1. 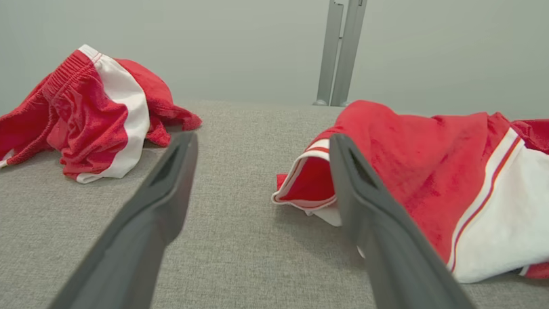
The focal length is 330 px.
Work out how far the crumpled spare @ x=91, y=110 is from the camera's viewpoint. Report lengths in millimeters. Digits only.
278
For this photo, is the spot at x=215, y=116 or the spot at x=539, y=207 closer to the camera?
spot at x=539, y=207
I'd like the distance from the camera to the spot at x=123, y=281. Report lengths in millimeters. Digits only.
62
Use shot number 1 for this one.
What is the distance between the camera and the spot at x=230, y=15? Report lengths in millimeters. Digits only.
706
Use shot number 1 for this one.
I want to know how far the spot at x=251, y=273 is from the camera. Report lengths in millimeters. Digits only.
242
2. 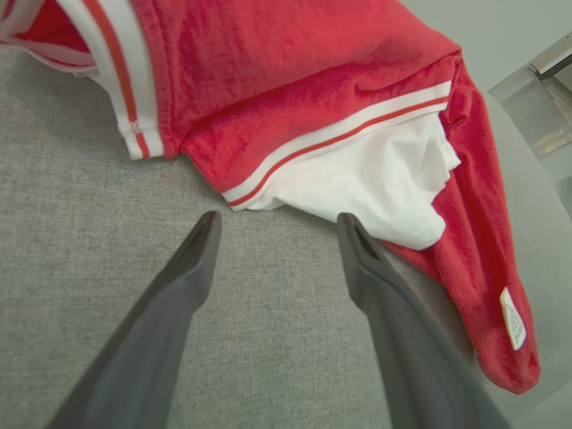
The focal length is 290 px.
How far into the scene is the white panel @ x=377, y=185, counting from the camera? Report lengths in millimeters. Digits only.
176
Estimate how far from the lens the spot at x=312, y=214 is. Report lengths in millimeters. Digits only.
184
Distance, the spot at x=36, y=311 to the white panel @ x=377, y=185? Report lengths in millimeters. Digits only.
173
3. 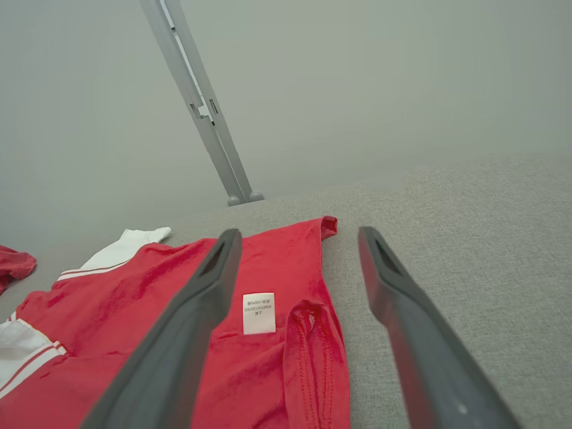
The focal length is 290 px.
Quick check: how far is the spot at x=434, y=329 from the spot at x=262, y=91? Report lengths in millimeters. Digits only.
702
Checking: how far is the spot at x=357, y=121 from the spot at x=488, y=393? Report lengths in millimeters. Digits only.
710
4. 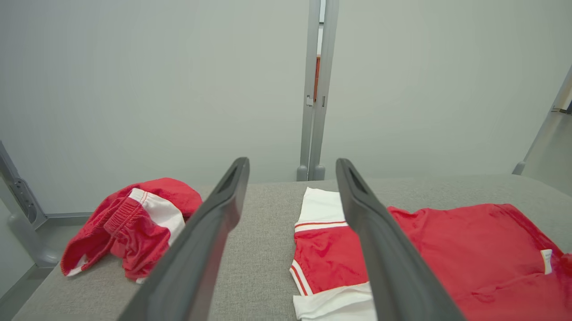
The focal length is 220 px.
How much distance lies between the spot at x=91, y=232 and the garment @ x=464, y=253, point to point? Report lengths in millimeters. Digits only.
524
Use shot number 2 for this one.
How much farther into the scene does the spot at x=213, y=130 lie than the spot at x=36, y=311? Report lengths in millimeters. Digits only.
39
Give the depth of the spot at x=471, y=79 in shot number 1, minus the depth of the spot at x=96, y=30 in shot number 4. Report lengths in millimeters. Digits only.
234
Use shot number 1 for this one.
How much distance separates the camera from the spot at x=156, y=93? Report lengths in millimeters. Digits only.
345
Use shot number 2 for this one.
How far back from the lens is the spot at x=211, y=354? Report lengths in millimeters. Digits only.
131
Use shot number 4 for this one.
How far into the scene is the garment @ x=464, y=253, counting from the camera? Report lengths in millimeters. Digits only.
313
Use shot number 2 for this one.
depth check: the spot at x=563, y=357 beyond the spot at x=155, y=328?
yes
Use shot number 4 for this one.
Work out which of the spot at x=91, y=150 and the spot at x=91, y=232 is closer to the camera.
spot at x=91, y=232
